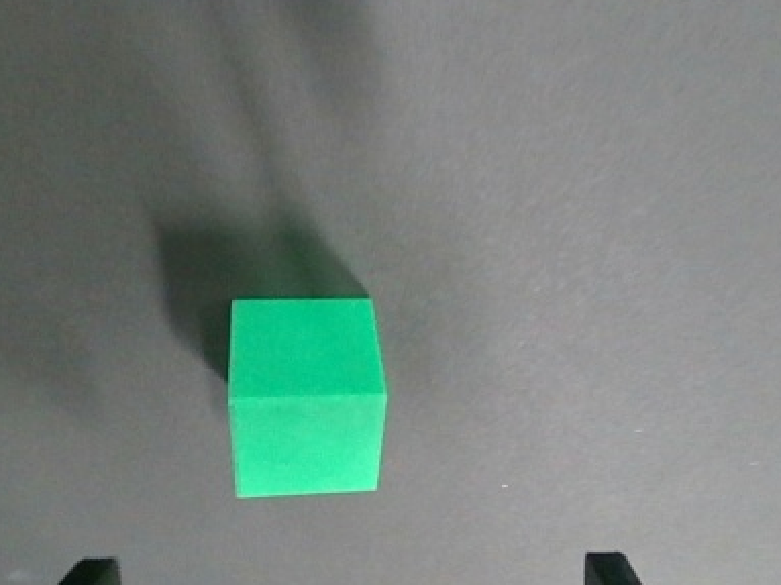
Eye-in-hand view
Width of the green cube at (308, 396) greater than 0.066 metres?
nope
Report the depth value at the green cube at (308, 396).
The z-distance from the camera to the green cube at (308, 396) is 17.4 centimetres.
